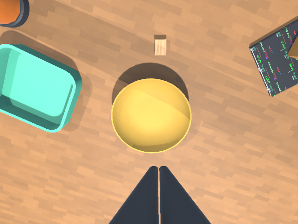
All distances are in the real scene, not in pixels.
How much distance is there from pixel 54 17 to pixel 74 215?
21.85 inches

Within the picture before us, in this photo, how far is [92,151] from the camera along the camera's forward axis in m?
0.494

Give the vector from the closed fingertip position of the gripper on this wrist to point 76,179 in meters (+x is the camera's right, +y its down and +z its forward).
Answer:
(-0.214, 0.149, 0.389)

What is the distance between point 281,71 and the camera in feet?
1.282

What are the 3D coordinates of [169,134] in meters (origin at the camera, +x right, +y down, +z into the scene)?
(0.049, 0.055, 0.450)

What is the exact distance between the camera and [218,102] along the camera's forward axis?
0.432 metres

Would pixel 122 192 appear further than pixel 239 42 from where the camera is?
Yes

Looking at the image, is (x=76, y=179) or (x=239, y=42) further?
(x=76, y=179)

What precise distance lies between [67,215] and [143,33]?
1.901ft

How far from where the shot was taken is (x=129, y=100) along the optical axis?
43.0 centimetres

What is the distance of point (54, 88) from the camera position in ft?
1.425

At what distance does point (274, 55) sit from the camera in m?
0.380

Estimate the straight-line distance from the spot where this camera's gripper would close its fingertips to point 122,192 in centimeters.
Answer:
45.0

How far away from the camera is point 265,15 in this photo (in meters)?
0.366

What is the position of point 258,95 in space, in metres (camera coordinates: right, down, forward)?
(0.249, -0.038, 0.422)

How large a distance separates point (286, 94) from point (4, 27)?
635 millimetres

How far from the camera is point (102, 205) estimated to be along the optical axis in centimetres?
56.1

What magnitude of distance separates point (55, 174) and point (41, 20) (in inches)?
15.61

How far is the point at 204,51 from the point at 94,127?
1.038 feet

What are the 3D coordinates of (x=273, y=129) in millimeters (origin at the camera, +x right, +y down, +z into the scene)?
(301, 44, 450)

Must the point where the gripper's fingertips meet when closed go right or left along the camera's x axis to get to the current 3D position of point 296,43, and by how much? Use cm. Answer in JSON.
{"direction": "right", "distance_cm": 28.1}

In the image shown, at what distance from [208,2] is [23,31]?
389 millimetres

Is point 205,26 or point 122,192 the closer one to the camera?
point 205,26

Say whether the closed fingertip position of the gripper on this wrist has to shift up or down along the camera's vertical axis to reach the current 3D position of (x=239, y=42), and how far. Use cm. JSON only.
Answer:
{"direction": "up", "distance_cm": 18.8}

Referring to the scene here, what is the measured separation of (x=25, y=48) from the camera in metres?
0.391
